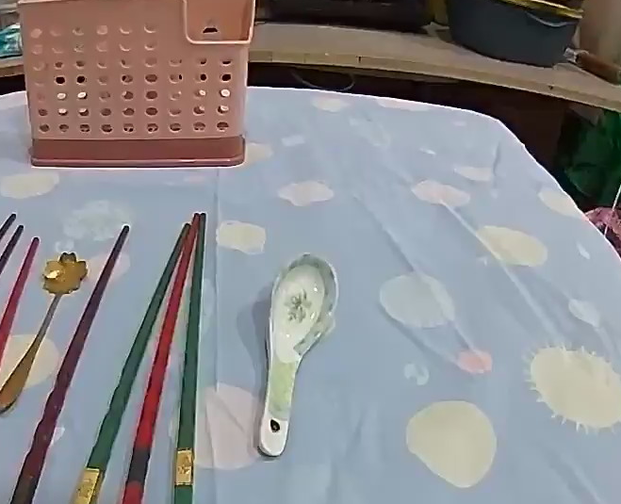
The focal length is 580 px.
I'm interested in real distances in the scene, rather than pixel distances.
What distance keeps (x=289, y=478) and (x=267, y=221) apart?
205 mm

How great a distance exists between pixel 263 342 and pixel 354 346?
4.8 cm

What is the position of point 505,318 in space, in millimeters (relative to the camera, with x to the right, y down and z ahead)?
(116, 37, 334)

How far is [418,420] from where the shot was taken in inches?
10.33

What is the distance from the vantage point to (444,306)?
338mm

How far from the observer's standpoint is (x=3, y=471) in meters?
0.214

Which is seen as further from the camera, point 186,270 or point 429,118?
point 429,118

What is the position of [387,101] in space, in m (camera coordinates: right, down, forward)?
(0.090, -0.179, 0.670)

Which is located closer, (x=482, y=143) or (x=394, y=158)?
(x=394, y=158)

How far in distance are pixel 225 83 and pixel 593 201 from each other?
790mm

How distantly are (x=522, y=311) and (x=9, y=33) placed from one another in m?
0.786

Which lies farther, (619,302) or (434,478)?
(619,302)

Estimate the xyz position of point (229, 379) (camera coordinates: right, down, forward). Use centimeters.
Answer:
(-3.9, 6.1, 27.4)

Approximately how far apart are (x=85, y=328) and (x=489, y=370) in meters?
0.216

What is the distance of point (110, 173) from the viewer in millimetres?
445

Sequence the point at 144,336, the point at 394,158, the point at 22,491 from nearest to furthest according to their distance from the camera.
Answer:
the point at 22,491, the point at 144,336, the point at 394,158

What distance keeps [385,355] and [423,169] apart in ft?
0.823

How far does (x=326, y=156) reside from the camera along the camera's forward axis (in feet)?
1.653

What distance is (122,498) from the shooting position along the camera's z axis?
211mm

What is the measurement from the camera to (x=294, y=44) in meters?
0.792

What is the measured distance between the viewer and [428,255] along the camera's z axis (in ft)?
1.257

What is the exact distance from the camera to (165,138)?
462mm

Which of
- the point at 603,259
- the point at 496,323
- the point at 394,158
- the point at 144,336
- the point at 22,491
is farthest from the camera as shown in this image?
the point at 394,158
